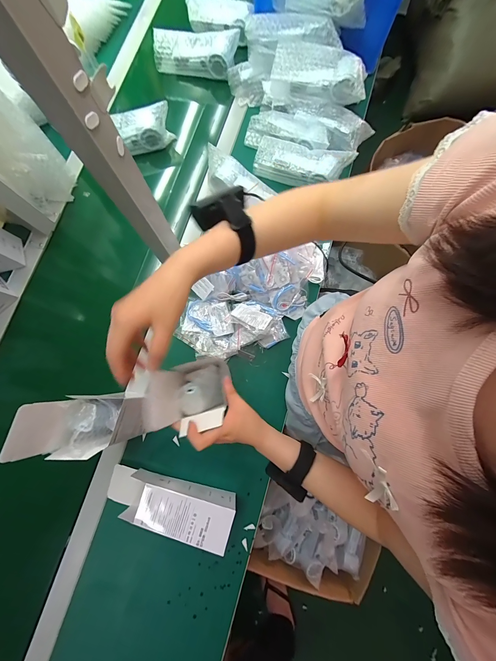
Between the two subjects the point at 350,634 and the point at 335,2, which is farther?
the point at 350,634

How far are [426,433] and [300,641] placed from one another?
167.8cm

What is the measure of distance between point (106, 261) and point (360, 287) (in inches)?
40.75

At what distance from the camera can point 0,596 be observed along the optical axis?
2.641ft

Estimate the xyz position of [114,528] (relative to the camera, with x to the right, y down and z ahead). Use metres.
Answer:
(-0.254, 0.378, 0.491)

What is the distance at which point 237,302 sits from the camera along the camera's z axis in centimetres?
56.8

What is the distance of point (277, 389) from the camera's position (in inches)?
21.58

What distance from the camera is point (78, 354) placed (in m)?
0.832

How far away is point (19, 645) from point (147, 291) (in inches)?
52.61

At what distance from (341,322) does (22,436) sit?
426 mm

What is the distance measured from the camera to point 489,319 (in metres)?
0.144

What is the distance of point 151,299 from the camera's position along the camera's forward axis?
0.834 feet

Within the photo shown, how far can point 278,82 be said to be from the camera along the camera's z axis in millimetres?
587

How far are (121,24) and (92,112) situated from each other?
85.9 cm

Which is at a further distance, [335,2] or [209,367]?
[335,2]

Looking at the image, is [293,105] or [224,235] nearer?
[224,235]

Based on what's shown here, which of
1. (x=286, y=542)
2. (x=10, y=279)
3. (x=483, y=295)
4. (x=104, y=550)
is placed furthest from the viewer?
(x=286, y=542)

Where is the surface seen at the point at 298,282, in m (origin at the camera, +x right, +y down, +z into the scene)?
(0.106, -0.101, 0.544)

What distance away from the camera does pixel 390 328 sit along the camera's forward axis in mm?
217

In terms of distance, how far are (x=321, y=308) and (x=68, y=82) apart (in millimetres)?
440

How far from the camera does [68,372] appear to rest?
80.5cm

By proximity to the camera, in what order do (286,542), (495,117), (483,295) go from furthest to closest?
1. (286,542)
2. (495,117)
3. (483,295)

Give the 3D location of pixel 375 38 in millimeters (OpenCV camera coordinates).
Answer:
(291, -671, 591)
